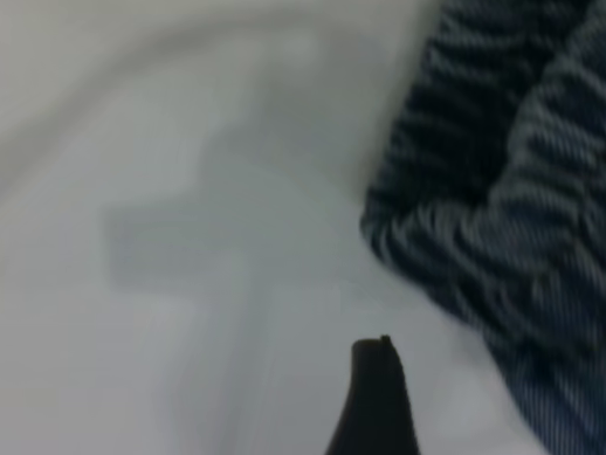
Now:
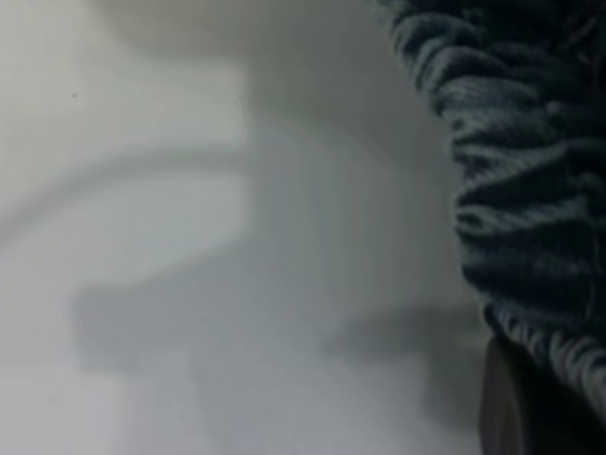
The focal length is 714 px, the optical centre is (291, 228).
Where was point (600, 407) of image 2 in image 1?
on the gripper
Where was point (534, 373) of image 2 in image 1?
on the gripper
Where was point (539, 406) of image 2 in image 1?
on the gripper
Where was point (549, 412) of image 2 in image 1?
on the gripper
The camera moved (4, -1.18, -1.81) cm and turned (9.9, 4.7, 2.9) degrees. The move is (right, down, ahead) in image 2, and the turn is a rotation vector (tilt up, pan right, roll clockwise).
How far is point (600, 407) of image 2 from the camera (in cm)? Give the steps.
Match in image 1: it moves with the camera, so can't triangulate
Estimated depth ~ 10.3 cm
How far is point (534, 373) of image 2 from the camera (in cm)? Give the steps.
Match in image 1: it moves with the camera, so can't triangulate
Estimated depth ~ 11.2 cm
